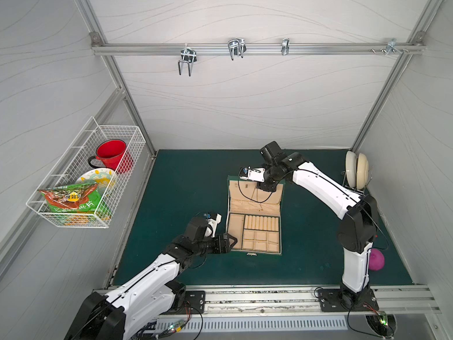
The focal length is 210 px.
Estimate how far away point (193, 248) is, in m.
0.65
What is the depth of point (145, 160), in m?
1.22
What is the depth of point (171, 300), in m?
0.62
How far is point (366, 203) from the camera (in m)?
0.51
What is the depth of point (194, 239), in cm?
66.0
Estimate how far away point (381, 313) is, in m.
0.73
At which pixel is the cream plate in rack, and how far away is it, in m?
(362, 167), 0.942 m
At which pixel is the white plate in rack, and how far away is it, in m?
(351, 156), 0.980 m
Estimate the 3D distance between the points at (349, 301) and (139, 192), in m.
1.03
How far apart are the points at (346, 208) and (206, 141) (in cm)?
87.8
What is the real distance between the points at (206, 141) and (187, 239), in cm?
67.6
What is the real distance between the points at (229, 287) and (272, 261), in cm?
18.8
